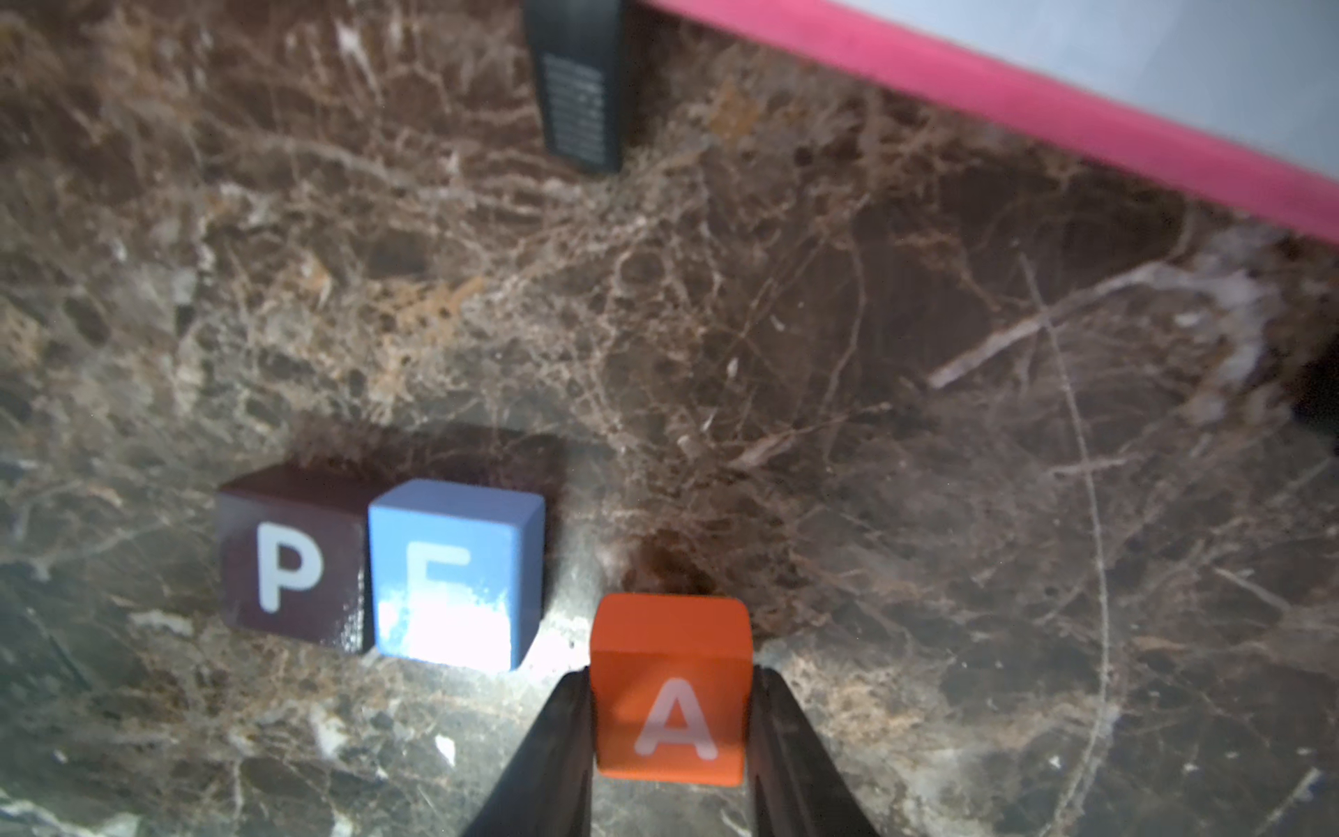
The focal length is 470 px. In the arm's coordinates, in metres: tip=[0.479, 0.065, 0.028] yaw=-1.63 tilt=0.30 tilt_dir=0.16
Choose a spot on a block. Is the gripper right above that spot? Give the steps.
Block: pixel (669, 695)
Spot straight below the gripper: (666, 697)
Gap right in the image ≈ 0.002 m
Gap up in the image ≈ 0.008 m
Image right, in the arm's axes = (cos(yaw), sin(yaw)) = (cos(-1.63), sin(-1.63)) = (-0.059, -0.998)
Image up, in the arm's axes = (-sin(yaw), cos(yaw)) = (0.998, -0.059)
Move = gap right * image right + gap up * image up = 0.002 * (-0.059, -0.998) + 0.008 * (0.998, -0.059) = (0.008, -0.002) m
New position = tip + move = (0.479, 0.065) + (0.008, -0.002) = (0.487, 0.063) m
Length of the move = sqrt(0.008^2 + (-0.002)^2) = 0.008 m
Lined up (within 0.02 m)? 0.008 < 0.02, so yes
